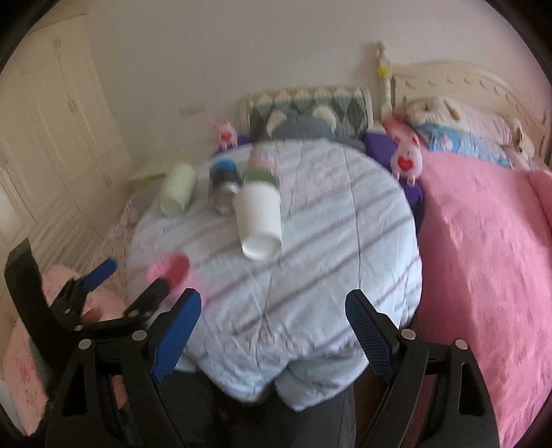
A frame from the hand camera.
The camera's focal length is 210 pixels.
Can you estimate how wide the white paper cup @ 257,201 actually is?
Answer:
5.7 centimeters
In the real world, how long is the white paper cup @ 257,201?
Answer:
10.8 centimeters
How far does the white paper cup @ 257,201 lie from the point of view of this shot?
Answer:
28.2 centimeters
